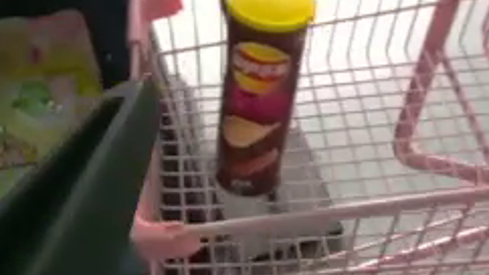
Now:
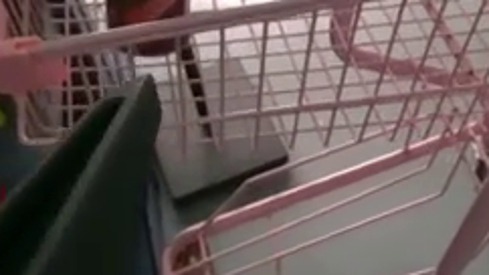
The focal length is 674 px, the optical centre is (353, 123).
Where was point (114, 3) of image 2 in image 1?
[224, 155]
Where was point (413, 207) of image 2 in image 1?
out of view
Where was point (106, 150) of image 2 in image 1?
on the gripper
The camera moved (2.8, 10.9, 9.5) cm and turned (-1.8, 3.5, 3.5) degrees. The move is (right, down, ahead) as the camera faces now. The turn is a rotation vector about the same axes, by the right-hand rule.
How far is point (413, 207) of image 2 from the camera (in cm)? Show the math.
In image 1: out of view, so can't triangulate
Estimated depth ≈ 112.5 cm
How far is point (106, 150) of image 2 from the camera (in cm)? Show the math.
In image 1: it moves with the camera, so can't triangulate
Estimated depth ≈ 10.3 cm
